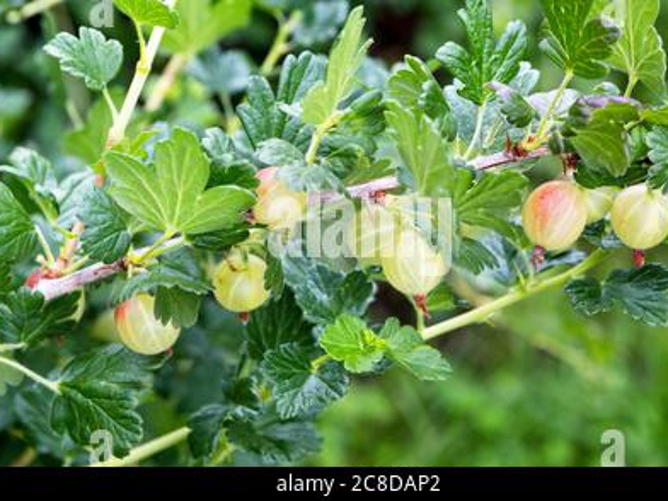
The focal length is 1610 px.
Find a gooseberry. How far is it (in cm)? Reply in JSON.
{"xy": [414, 264], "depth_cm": 42.8}
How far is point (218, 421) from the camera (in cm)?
49.2
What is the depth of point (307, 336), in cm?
49.2
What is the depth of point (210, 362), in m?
0.57
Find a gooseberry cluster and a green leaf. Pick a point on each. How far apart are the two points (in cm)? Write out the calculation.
Gooseberry cluster: pixel (592, 207), depth ≈ 44.6 cm
Green leaf: pixel (176, 190), depth ≈ 41.8 cm
Difference across the image ≈ 11.2 cm
Depth difference = 44.6 − 41.8 = 2.8 cm
Distance = √(difference across the image² + depth difference²) = √(11.2² + 2.8²) = 11.5 cm
